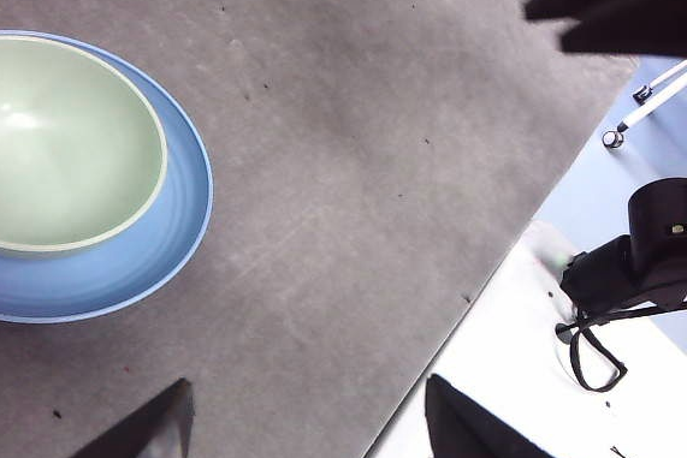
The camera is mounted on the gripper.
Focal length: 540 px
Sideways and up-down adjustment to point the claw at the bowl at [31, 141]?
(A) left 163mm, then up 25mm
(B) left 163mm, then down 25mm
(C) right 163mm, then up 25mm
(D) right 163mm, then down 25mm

(A)

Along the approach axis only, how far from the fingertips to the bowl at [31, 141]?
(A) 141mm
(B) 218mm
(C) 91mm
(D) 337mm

(B)

